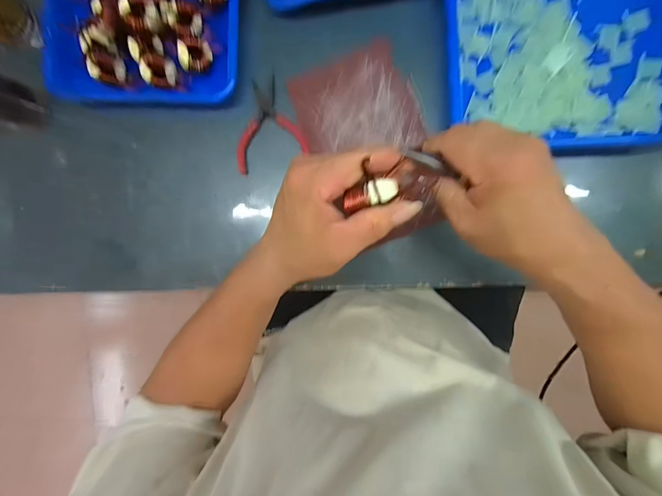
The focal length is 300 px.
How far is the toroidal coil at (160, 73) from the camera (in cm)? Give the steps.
Edges: (139, 70), (177, 70)
Physical size ≈ 4.6 cm
Size in the image = 177 - 139 = 38 px
Distance = focal length * physical size / size in the image = 300 * 4.6 / 38 = 36.3 cm
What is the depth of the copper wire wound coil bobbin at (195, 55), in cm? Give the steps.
Edges: (176, 55), (213, 55)
Physical size ≈ 4.5 cm
Size in the image = 213 - 176 = 37 px
Distance = focal length * physical size / size in the image = 300 * 4.5 / 37 = 36.5 cm
